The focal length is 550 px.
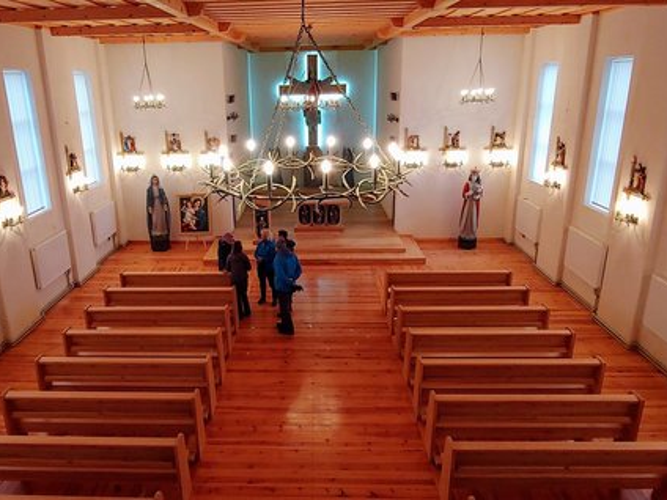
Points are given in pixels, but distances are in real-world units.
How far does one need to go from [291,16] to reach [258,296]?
4.62 meters

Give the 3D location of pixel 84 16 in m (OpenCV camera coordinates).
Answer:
(-3.25, -3.04, 6.99)

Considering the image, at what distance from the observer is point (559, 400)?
5049 mm

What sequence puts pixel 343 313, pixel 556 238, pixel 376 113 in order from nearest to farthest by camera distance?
pixel 343 313 → pixel 556 238 → pixel 376 113

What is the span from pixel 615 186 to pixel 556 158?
216 centimetres

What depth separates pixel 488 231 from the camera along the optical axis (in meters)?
13.2

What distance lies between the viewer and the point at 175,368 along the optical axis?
576cm

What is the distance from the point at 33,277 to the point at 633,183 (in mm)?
8897

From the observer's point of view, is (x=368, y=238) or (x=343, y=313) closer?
(x=343, y=313)

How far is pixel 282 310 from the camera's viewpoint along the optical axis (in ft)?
26.4

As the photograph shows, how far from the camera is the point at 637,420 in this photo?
201 inches

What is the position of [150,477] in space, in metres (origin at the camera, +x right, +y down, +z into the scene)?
(-1.52, 1.89, 4.49)

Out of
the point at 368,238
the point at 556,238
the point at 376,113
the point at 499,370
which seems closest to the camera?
the point at 499,370

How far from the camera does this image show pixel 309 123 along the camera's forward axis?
229 inches

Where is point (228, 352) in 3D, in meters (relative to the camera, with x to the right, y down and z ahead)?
(-1.43, 1.40, 7.42)

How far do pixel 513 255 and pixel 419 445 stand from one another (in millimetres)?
7389

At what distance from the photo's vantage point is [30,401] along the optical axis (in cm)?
490

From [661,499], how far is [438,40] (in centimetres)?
967

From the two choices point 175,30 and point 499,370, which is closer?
point 499,370

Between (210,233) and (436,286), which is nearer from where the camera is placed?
(436,286)

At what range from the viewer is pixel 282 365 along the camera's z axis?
23.8 feet

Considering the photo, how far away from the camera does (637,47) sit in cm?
786

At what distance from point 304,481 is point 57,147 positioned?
23.7 ft
